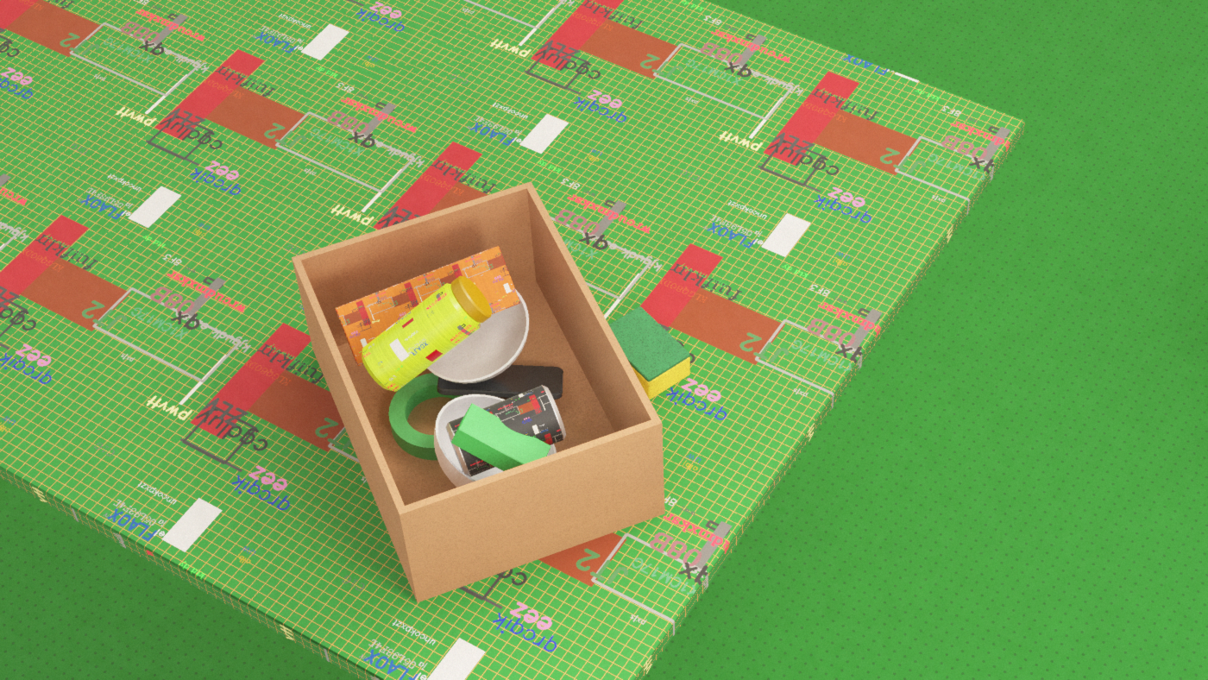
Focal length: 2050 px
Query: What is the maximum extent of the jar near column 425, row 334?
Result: The estimated length of the jar near column 425, row 334 is 0.15 meters.
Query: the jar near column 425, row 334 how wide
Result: To fit around the jar near column 425, row 334, the fingers should spread 0.06 meters.
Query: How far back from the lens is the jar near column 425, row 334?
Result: The picture puts the jar near column 425, row 334 at a depth of 2.28 meters.
